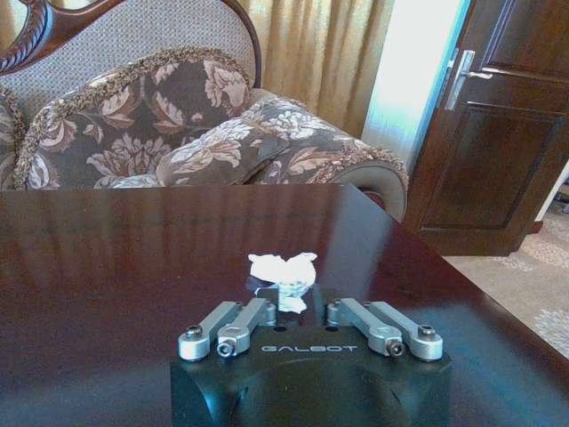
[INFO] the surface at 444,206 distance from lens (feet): 5.8
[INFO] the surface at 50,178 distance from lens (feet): 3.5
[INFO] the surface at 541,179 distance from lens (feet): 5.9
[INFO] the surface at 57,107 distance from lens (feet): 3.5
